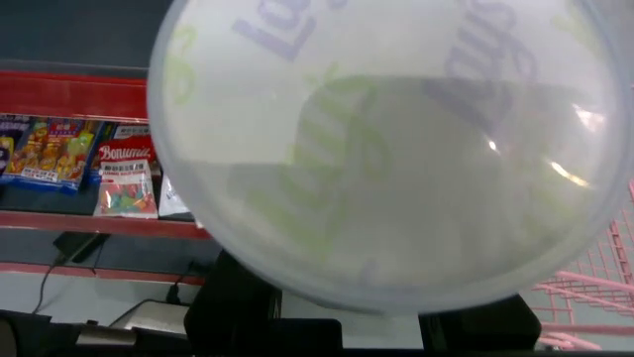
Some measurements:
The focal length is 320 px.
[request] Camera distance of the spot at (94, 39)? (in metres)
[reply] 0.285
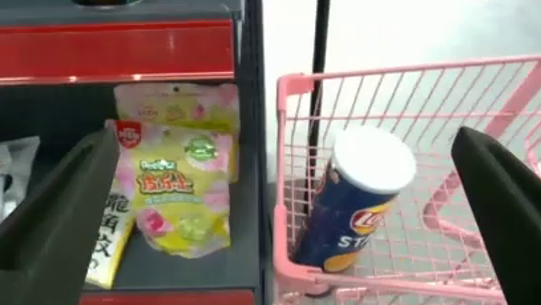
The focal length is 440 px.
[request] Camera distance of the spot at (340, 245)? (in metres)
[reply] 0.402
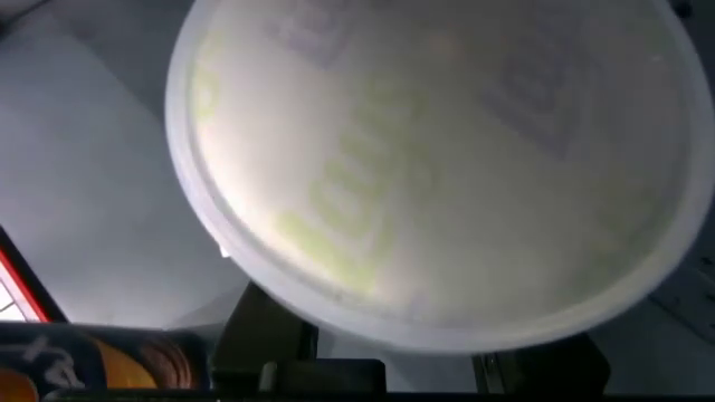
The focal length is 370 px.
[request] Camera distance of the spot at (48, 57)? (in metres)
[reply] 0.336
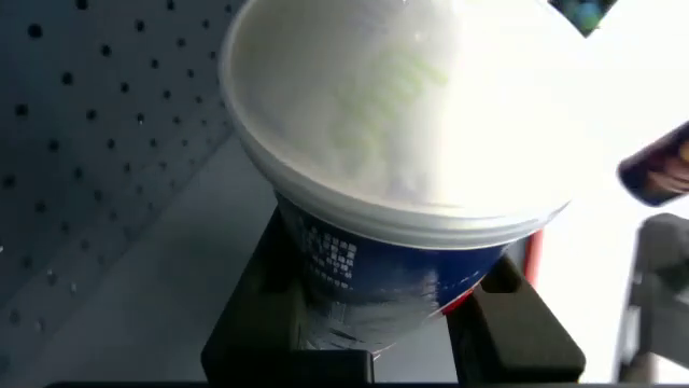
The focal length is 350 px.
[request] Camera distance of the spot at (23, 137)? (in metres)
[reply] 0.173
